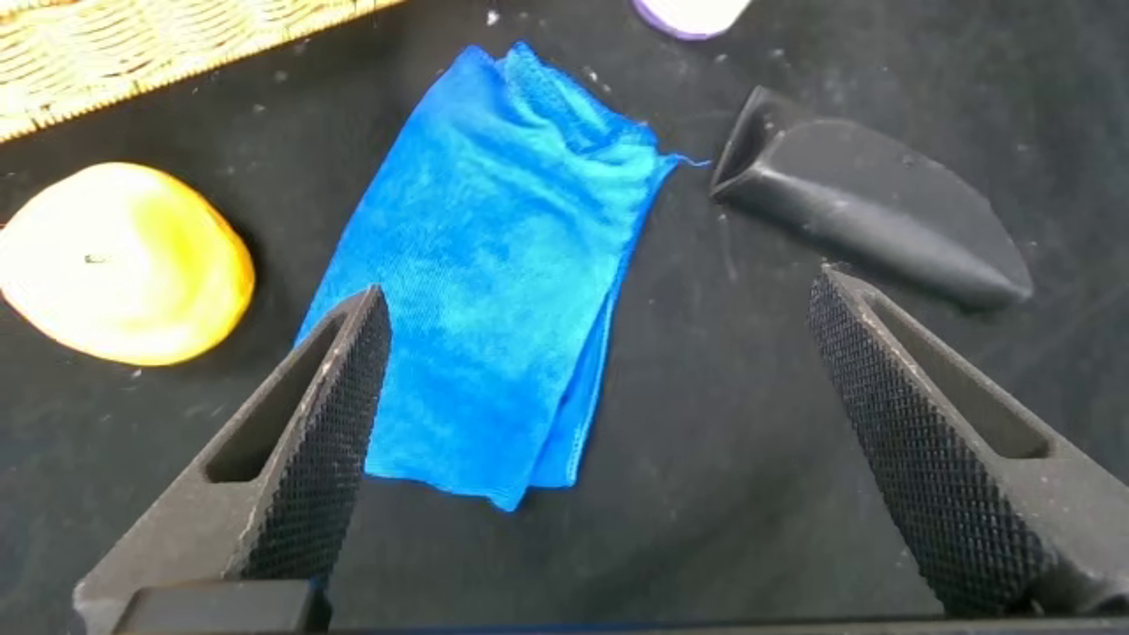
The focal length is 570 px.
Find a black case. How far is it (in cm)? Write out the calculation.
Location: (874, 194)
Opposite edges: (728, 136), (1027, 272)
Size in the image = sqrt((1027 - 728)^2 + (272 - 136)^2) = 328 px
Actual size ≈ 17.2 cm
Distance = focal length * actual size / size in the image = 570 * 17.2 / 328 = 29.9 cm
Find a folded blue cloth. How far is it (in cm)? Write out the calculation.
Location: (494, 265)
Opposite edges: (412, 480), (553, 67)
Size in the image = sqrt((553 - 412)^2 + (480 - 67)^2) = 436 px
Actual size ≈ 18.9 cm
Distance = focal length * actual size / size in the image = 570 * 18.9 / 436 = 24.7 cm
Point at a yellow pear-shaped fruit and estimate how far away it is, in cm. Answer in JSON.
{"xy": [124, 261], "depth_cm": 16.3}
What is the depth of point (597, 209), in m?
0.247
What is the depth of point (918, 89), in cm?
34.0
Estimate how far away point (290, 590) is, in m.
0.061
